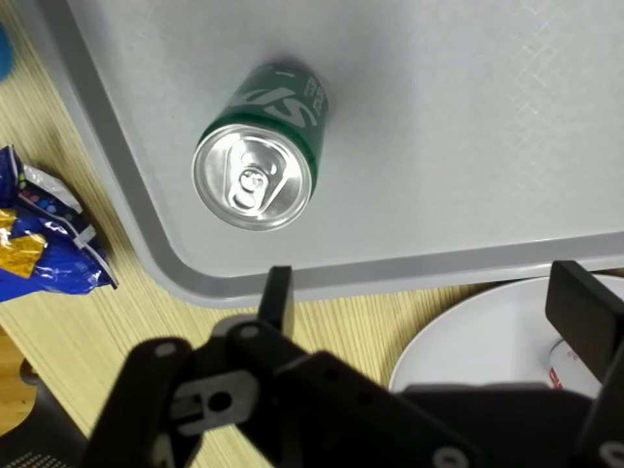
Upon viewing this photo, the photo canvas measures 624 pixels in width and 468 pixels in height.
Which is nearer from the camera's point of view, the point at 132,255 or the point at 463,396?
the point at 463,396

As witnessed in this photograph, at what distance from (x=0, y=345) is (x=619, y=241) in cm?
177.5

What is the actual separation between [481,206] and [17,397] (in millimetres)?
1870

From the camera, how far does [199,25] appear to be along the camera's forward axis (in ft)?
0.92

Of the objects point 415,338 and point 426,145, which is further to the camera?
point 415,338

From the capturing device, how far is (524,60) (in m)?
0.27

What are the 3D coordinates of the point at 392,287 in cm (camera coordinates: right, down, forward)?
(6.0, 4.0, 34.9)

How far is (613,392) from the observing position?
0.08 meters

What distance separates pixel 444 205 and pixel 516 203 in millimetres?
49

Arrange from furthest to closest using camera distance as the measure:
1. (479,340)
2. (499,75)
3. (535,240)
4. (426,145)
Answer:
(479,340), (535,240), (426,145), (499,75)

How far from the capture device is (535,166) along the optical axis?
0.996 ft

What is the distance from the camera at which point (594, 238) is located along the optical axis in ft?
1.06

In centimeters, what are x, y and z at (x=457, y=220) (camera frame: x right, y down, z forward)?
(10.3, -0.9, 33.0)

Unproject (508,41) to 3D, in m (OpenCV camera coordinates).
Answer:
(0.113, -0.110, 0.267)

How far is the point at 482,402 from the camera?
3.49 inches

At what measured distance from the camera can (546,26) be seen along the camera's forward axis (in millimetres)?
260

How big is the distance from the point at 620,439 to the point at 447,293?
11.93 inches

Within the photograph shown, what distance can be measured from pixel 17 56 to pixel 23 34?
0.02 metres

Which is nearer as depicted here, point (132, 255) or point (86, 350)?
point (132, 255)

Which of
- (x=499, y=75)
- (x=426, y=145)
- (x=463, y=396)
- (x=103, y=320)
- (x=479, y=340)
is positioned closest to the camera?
(x=463, y=396)

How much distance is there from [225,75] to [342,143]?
0.08m

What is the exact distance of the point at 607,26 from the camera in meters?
0.26

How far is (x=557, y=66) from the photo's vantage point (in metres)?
0.27
